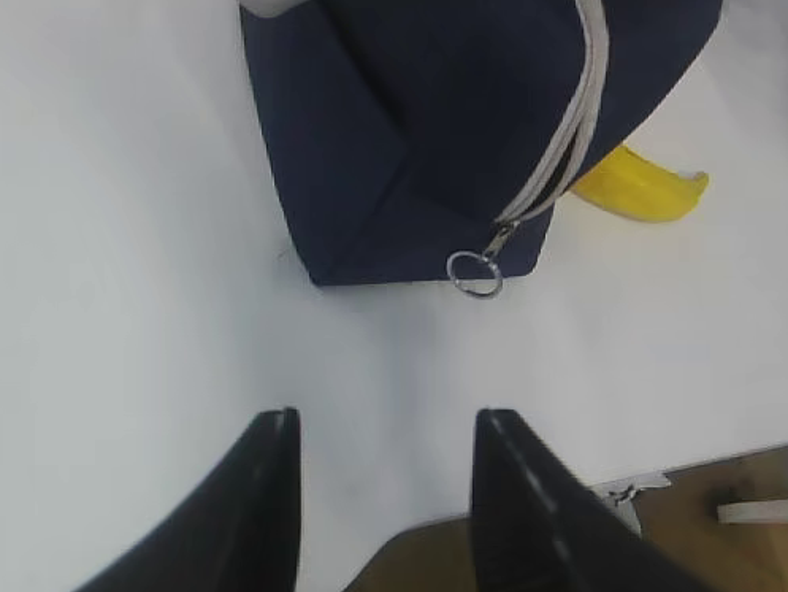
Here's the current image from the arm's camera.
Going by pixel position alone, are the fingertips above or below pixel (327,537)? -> In the image, the fingertips are above pixel (327,537).
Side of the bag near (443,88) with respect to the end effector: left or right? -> It's right for the bag near (443,88).
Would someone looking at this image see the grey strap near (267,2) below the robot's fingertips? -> No.
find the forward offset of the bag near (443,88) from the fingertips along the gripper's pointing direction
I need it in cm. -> The bag near (443,88) is 20.0 centimetres ahead.
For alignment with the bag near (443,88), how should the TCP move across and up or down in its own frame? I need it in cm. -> The gripper should go 2.3 centimetres to the right and 2.8 centimetres up.
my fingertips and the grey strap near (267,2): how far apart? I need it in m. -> The gap is 0.265 metres.
